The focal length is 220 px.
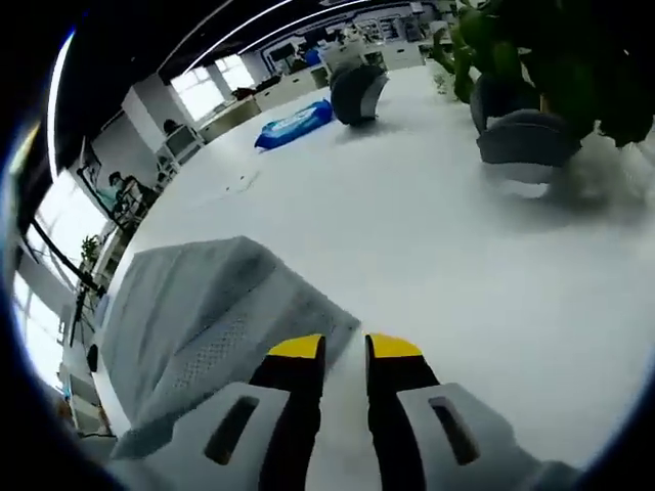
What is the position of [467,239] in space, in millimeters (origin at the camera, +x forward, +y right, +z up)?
(158, 107, -1)

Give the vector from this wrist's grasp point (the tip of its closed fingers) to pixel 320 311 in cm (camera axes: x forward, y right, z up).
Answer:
(3.7, -2.6, -0.2)

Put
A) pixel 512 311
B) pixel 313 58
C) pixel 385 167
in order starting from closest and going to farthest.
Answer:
pixel 512 311, pixel 385 167, pixel 313 58

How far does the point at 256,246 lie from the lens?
9.33 inches

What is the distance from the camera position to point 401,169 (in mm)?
240

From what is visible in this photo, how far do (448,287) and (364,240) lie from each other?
0.09 meters

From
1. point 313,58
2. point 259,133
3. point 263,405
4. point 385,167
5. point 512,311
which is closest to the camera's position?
point 263,405

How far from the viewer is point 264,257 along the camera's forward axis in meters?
0.22

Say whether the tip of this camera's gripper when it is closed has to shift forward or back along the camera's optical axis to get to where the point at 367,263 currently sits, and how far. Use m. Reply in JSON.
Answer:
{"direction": "forward", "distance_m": 0.052}

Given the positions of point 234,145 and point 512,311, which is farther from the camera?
point 234,145

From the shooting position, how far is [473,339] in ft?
0.37

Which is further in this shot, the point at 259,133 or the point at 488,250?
the point at 259,133

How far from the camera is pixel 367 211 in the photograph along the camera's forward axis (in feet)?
0.71

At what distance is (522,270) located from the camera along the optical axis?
12.2cm

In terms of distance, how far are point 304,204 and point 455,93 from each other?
0.29 meters

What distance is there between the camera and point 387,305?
5.95 inches

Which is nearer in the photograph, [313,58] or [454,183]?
[454,183]

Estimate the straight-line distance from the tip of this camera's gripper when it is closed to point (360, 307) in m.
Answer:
0.03

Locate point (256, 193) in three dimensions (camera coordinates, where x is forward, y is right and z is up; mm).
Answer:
(325, -133, 73)

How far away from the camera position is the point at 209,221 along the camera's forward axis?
1.103 ft

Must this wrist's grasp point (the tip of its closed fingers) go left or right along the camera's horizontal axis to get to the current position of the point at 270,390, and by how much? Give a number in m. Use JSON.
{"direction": "left", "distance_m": 0.034}

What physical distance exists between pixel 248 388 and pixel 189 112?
234.69 inches

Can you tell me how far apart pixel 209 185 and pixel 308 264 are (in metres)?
0.42

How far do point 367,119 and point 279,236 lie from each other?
10.14 inches

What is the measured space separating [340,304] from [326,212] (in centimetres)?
10.9

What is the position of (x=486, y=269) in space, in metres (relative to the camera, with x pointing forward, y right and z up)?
(0.136, 0.113, -0.023)

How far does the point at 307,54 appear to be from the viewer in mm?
2285
